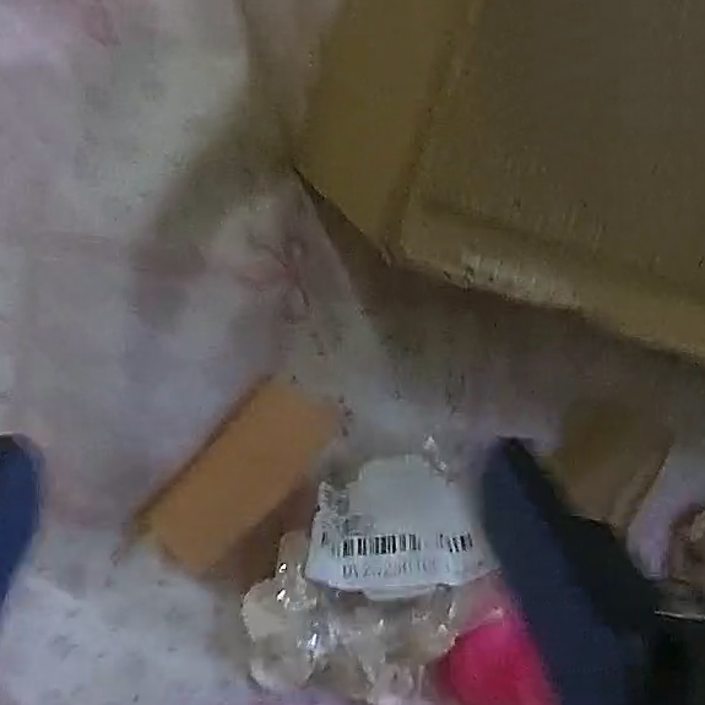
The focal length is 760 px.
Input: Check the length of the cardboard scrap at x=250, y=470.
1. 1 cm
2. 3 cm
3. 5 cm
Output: 3
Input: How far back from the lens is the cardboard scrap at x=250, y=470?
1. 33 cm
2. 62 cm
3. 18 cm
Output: 3
